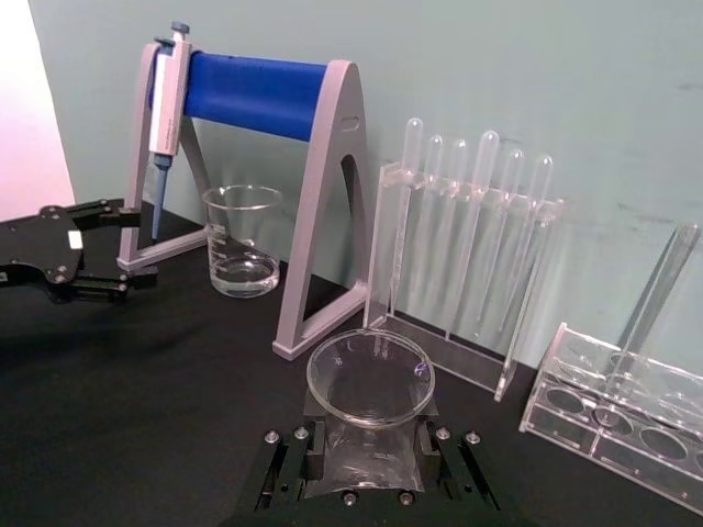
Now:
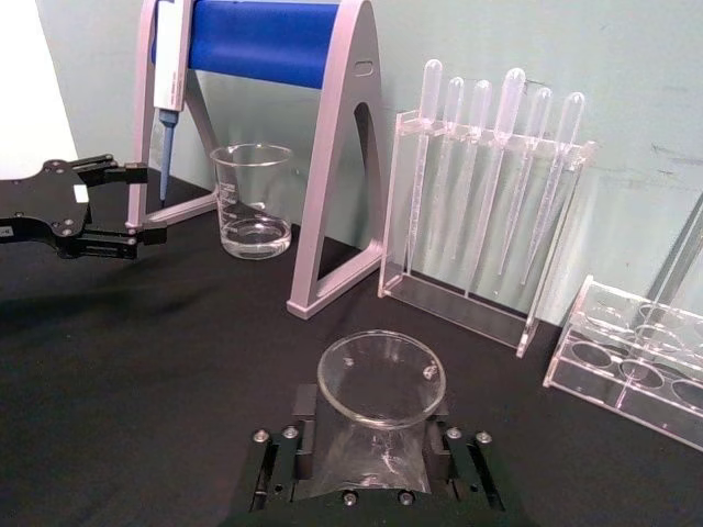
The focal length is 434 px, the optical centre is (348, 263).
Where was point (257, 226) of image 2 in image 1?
[246, 264]
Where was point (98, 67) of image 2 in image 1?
[96, 103]
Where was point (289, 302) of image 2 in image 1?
[275, 343]
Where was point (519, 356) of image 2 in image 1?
[496, 400]
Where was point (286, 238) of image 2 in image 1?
[274, 276]
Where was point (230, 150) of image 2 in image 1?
[221, 192]
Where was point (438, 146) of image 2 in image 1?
[420, 198]
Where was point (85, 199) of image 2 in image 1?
[78, 245]
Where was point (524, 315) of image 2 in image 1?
[502, 358]
